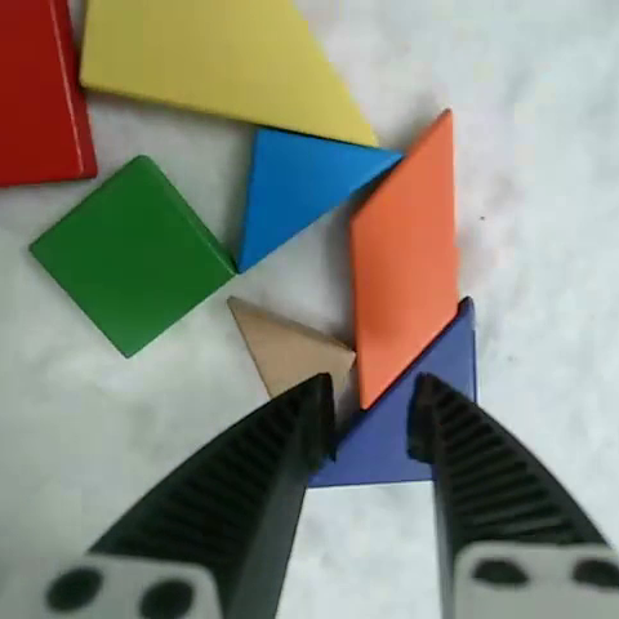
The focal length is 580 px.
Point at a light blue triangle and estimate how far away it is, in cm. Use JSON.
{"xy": [304, 174], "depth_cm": 13.3}
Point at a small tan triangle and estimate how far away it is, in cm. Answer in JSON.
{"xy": [290, 351], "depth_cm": 14.6}
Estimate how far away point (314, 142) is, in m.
0.132
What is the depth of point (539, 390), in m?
0.159
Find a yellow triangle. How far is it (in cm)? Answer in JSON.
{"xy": [248, 61], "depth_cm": 13.0}
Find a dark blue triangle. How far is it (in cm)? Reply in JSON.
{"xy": [373, 457], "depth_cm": 15.5}
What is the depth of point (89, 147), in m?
0.136
